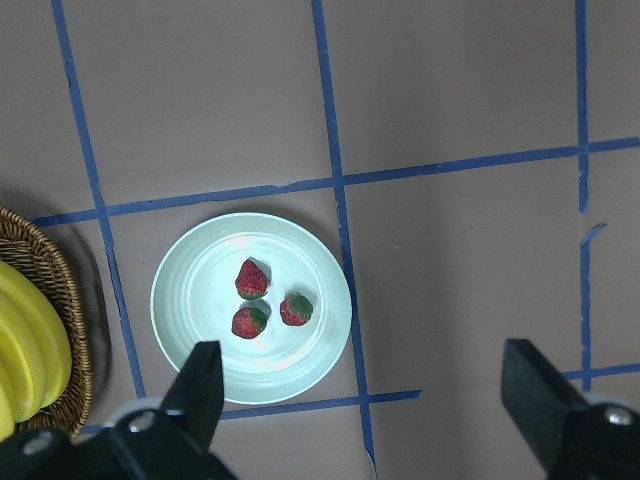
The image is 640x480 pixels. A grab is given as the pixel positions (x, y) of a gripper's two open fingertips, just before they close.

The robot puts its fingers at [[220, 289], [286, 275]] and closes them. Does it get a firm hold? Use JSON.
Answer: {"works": true}

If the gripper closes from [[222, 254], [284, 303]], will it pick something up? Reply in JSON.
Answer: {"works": false, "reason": "blocked"}

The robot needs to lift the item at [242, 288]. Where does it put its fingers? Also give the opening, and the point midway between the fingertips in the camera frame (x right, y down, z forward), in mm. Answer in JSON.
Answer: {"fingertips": [[228, 281], [276, 271]], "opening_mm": 50, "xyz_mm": [-77, 39, 472]}

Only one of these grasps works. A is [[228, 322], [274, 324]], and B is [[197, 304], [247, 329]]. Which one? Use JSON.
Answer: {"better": "A", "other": "finger_hits_object"}

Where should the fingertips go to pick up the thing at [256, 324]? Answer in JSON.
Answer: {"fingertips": [[227, 306], [276, 327]]}

